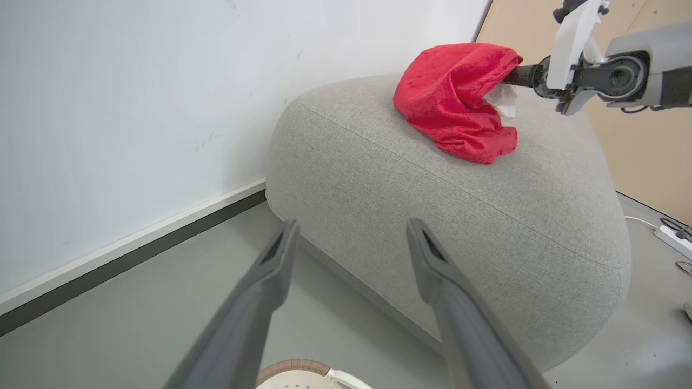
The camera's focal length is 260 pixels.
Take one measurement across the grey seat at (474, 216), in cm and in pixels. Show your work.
Real size: about 52.7 cm
Opposite edges: (268, 160), (630, 259)
Apparent size = sqrt((630 - 268)^2 + (259 - 160)^2) = 375 px
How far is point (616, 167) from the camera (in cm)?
116.0
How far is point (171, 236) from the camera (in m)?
0.522
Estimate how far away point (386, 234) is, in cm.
37.0
